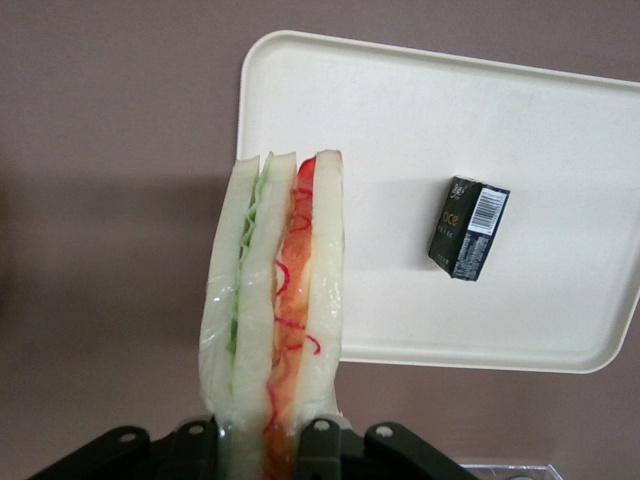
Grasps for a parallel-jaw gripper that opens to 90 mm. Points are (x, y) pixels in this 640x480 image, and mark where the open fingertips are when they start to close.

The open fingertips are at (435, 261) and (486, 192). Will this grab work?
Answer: No

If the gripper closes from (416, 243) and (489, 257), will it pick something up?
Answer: Yes

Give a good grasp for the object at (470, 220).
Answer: [[421, 218], [500, 233]]

